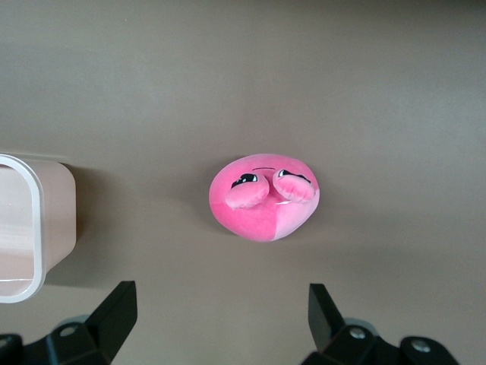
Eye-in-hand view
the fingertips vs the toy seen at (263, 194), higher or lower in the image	lower
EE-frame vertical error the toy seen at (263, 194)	up by 21 mm
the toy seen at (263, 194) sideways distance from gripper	right by 37 mm
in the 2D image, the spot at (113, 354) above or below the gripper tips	below
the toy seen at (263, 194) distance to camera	380 mm
